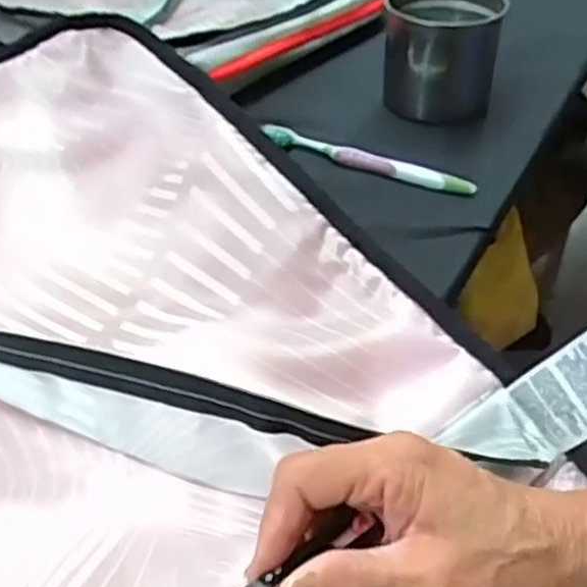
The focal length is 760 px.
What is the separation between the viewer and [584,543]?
297 millimetres

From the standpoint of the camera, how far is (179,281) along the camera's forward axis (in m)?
0.437

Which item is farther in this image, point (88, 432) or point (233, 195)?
point (233, 195)

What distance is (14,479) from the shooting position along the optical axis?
0.343 metres

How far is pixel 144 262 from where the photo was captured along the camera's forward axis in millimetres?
446

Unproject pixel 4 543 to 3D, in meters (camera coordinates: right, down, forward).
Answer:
(-0.117, 0.101, 0.309)

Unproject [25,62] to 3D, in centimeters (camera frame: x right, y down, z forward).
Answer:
(-18.3, -15.8, 51.0)

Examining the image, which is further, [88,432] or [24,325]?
[24,325]

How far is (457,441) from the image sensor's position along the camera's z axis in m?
0.383

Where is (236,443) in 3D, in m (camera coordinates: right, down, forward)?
(-0.026, 0.069, 0.353)

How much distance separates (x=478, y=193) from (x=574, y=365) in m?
0.244

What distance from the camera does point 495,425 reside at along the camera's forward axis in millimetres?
383

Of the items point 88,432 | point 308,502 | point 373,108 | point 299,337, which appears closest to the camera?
point 308,502

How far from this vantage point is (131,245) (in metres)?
0.451

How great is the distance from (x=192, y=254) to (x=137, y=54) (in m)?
0.152

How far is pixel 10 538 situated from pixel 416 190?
388 mm

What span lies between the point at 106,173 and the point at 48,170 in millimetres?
42

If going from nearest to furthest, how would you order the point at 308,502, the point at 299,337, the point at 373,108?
the point at 308,502 → the point at 299,337 → the point at 373,108

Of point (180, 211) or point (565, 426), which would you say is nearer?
point (565, 426)

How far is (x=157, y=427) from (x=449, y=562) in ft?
0.485

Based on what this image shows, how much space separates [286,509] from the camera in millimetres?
296

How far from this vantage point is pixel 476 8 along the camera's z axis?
676mm
